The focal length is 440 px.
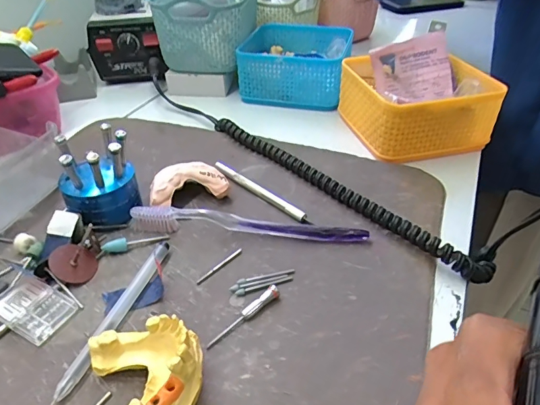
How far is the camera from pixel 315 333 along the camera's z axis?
275mm

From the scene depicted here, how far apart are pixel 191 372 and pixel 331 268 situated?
13.4 cm

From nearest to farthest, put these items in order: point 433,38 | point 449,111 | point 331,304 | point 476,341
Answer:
1. point 476,341
2. point 331,304
3. point 449,111
4. point 433,38

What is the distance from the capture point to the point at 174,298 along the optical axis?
0.984 feet

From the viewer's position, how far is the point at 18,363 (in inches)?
10.28

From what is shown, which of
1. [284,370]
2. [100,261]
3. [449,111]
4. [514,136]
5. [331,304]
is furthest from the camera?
[514,136]

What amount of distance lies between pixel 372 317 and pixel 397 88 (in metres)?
0.30

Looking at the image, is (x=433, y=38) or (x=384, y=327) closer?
(x=384, y=327)

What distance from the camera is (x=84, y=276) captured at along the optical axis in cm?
31.4

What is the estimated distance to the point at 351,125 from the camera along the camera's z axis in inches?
19.01

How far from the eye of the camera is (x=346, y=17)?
688 millimetres

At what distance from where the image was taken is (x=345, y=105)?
1.600ft

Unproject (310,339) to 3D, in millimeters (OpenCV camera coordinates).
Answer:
(25, 85, 272)

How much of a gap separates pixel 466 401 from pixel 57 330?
245mm

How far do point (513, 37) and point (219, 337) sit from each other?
1.933ft

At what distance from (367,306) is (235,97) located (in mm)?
350

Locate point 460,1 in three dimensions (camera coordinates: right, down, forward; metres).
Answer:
(0.388, -0.411, 0.890)

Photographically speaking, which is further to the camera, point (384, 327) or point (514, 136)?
point (514, 136)

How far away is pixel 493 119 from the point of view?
1.429 feet

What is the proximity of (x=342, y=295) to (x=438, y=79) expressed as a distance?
30.3cm

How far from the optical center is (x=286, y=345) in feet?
0.88

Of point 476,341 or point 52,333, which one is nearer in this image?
point 476,341

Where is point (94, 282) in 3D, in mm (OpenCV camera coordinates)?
(-126, 57, 313)
